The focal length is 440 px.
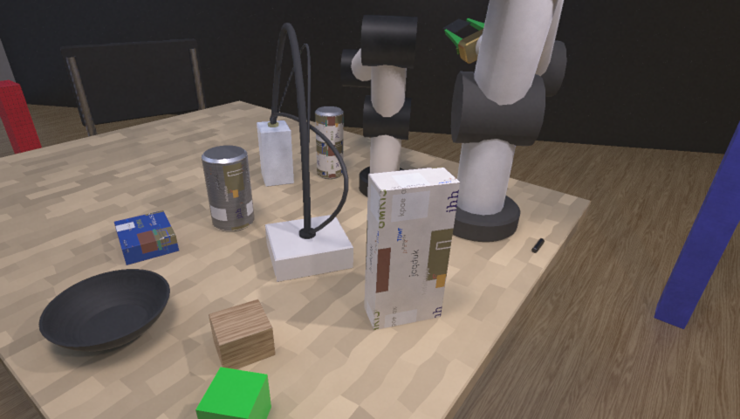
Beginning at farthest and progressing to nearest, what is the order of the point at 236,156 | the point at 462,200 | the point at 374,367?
the point at 462,200 → the point at 236,156 → the point at 374,367

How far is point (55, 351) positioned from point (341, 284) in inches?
12.77

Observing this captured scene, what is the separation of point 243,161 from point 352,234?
19.9cm

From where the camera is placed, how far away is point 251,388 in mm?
381

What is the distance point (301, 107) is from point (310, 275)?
222 mm

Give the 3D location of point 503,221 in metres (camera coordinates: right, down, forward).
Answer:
(0.205, 0.018, 0.672)

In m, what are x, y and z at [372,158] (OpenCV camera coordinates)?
(0.004, -0.092, 0.787)

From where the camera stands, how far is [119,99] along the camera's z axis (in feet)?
4.962

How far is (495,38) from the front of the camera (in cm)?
54.3

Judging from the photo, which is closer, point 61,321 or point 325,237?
point 61,321

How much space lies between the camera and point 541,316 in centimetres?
159.6

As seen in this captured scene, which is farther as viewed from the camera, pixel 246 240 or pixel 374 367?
pixel 246 240

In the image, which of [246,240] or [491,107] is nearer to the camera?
[491,107]

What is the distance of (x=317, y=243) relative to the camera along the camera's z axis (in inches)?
23.54

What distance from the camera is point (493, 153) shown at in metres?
0.638

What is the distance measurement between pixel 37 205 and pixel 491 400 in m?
1.204

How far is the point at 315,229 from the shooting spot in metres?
0.595

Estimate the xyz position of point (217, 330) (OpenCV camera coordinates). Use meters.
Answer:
(-0.155, 0.123, 0.446)

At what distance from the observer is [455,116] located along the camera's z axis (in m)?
0.650

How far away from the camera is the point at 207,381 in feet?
1.442

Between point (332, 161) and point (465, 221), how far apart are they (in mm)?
301

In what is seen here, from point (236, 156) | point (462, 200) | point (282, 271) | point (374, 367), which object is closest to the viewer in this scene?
point (374, 367)

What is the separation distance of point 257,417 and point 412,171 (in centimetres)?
27.6
